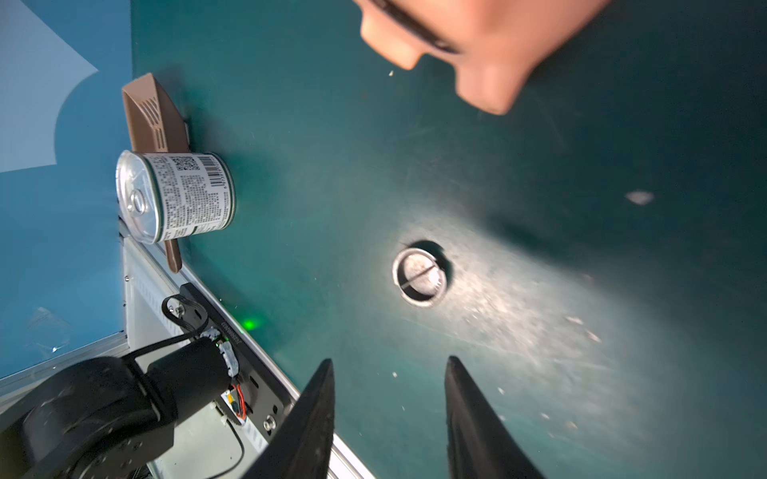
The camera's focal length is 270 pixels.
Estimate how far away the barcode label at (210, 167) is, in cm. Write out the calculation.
Actual size: about 2.9 cm
Opposite edges: (206, 156), (219, 186)
Apparent size = sqrt((219 - 206)^2 + (186 - 156)^2) = 33 px
Distance = focal length * actual size / apparent size = 270 * 2.9 / 33 = 23.7 cm
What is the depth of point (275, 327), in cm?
26.1
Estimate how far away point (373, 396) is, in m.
0.21
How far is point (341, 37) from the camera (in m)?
0.17
